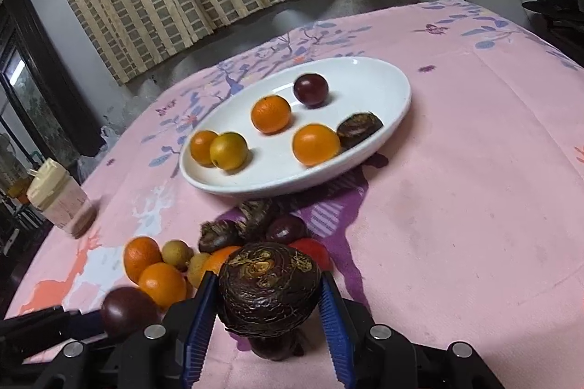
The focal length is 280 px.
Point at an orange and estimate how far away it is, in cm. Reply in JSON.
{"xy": [271, 112], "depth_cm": 29.1}
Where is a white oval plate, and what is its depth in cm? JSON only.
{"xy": [360, 83], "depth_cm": 30.3}
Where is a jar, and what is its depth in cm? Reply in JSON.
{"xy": [61, 199], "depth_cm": 34.7}
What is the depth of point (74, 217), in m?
0.371
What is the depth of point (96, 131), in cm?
147.5
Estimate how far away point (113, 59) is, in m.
1.129
